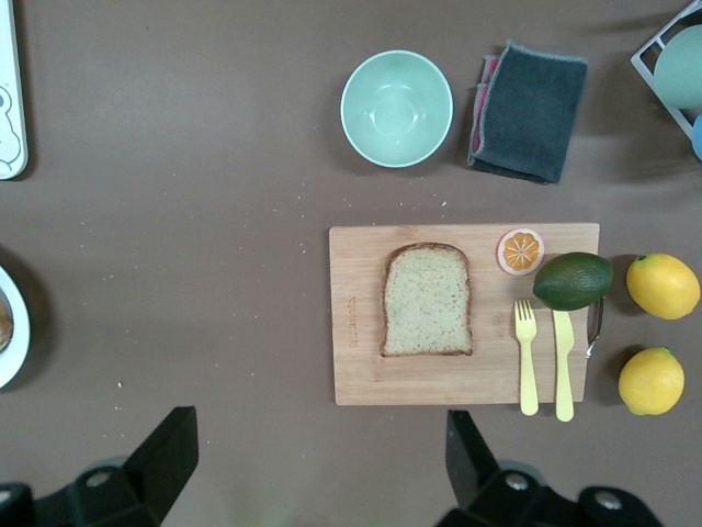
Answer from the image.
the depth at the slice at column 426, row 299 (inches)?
20.5 in
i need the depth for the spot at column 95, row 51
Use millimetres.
502 mm
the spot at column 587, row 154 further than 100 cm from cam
No
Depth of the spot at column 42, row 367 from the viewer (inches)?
23.0 in
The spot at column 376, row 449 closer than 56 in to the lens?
Yes
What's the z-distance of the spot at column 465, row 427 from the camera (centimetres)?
13.2 cm
